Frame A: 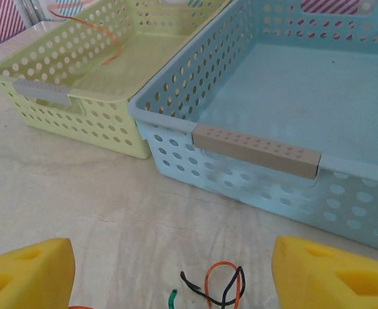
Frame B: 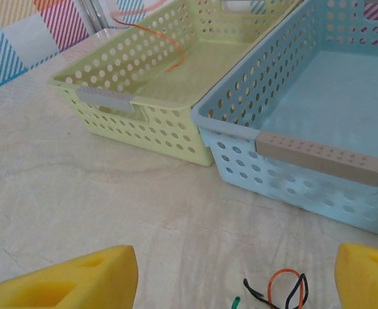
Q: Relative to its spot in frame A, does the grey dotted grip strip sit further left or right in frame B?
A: right
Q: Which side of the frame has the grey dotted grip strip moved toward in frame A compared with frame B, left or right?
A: left
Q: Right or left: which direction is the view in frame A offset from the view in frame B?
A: right
